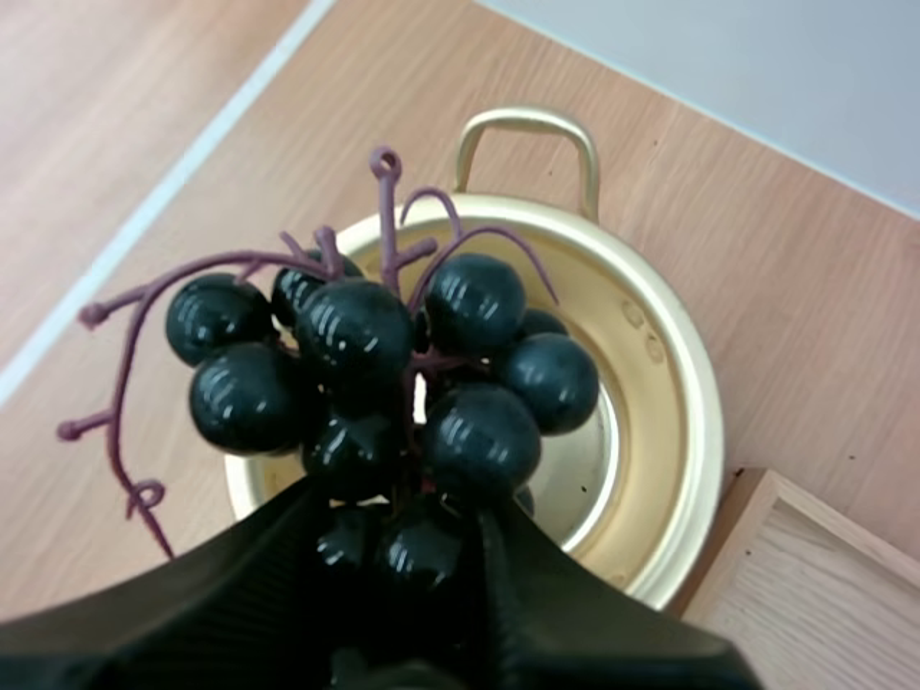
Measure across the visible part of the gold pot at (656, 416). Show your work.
Real size: about 16.4 cm
Opposite edges: (536, 109), (665, 602)
Size in the image = sqrt((665 - 536)^2 + (602 - 109)^2) = 510 px
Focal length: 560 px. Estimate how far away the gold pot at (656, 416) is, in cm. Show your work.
Distance from the camera = focal length * real size / size in the image = 560 * 16.4 / 510 = 18.0 cm
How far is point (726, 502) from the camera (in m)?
0.235
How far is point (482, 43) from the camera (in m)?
0.307
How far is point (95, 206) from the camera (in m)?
0.304
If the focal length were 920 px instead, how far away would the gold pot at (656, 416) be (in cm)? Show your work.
Distance from the camera = focal length * real size / size in the image = 920 * 16.4 / 510 = 29.6 cm
